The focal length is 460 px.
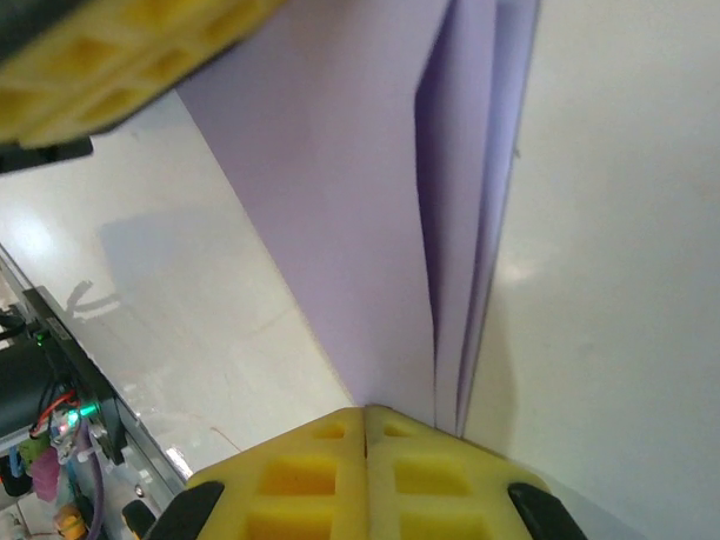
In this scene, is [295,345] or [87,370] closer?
[295,345]

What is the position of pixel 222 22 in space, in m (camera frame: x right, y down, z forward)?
(-0.018, -0.033, 0.061)

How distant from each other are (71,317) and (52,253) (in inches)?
2.01

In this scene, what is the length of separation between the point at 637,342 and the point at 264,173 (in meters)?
0.072

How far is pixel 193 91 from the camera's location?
0.336 ft

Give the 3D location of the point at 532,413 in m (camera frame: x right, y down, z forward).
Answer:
(0.024, 0.020, 0.065)

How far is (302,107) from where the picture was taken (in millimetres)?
79

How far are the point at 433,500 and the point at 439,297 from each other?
0.092 feet

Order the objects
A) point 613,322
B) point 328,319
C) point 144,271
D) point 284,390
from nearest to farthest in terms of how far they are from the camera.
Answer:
point 613,322, point 328,319, point 284,390, point 144,271

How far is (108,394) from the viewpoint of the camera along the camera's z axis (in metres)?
0.306

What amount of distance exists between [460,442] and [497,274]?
1.20 inches

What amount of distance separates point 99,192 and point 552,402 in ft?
0.597

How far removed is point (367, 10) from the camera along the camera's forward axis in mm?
63

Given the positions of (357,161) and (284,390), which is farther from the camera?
(284,390)

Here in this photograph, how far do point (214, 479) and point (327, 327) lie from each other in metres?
0.038

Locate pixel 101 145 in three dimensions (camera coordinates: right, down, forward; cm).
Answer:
(-9.1, -4.4, 16.1)

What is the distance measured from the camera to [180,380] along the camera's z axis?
0.183 meters

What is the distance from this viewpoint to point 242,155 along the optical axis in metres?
0.097

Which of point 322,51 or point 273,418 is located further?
point 273,418

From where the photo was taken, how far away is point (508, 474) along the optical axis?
0.066 meters

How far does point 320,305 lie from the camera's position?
3.72 inches

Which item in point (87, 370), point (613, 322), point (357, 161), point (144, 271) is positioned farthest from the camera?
point (87, 370)

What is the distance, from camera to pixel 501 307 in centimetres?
6.3
